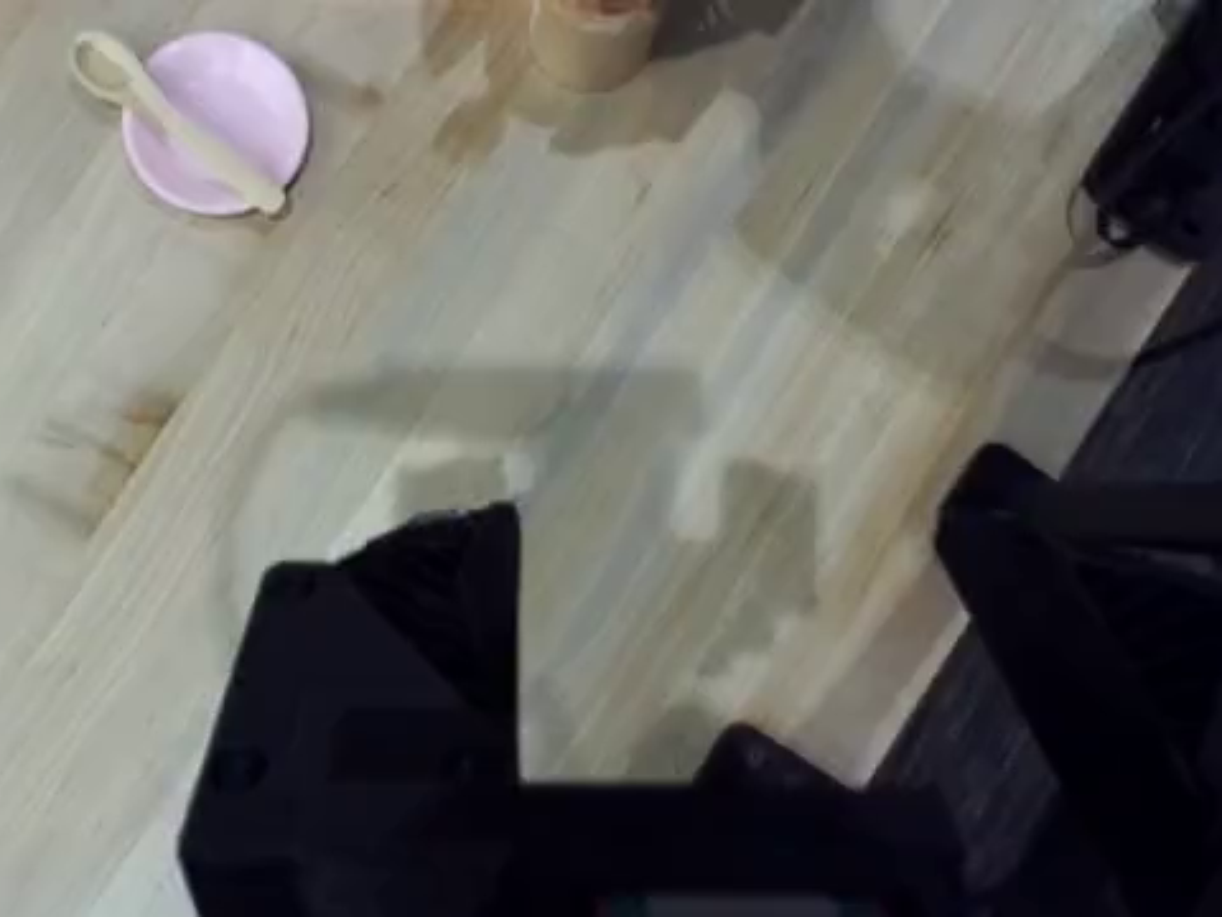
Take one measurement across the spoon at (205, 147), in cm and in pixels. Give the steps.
Real span ≈ 11.5 cm
Edge pixels: (75, 43), (284, 210)
Span in the image = sqrt((284 - 75)^2 + (210 - 43)^2) = 268 px
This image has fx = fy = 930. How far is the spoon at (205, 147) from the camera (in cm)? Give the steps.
Depth = focal length * real span / span in the image = 930 * 11.5 / 268 = 39.9 cm
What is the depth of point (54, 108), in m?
0.410
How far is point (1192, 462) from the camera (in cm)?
120.0
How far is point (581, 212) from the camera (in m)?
0.425
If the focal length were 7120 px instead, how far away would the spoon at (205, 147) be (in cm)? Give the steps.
Depth = focal length * real span / span in the image = 7120 * 11.5 / 268 = 305.5 cm
